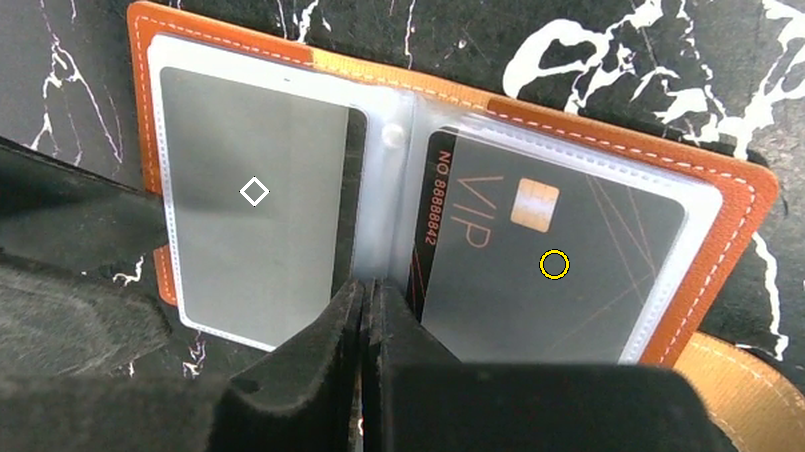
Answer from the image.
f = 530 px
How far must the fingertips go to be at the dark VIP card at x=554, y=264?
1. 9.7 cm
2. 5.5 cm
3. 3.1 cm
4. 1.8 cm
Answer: 2. 5.5 cm
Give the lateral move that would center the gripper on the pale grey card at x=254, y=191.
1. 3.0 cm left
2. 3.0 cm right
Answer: 1. 3.0 cm left
